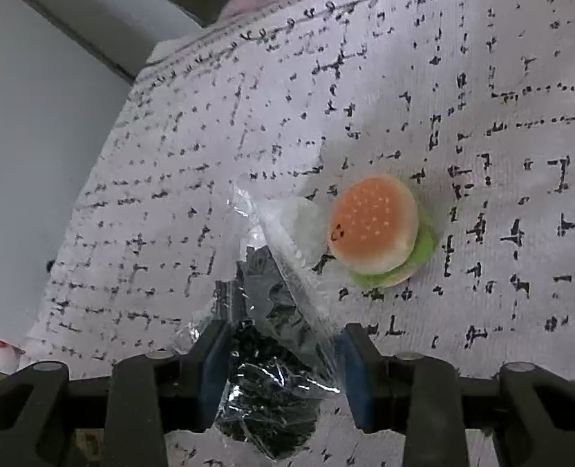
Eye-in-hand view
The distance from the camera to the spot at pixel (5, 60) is 129.1 centimeters.
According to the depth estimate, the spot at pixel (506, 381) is 8.3 centimeters from the camera.
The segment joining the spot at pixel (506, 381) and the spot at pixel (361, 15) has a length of 34.1 centimeters.
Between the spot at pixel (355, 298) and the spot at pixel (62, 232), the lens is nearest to the spot at pixel (355, 298).
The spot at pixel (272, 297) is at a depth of 14.3 centimeters.
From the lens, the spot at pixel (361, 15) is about 36.5 centimeters away.
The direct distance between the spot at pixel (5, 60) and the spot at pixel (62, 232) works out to 54.6 centimeters.
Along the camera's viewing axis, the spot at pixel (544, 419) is 6.8 centimeters out.
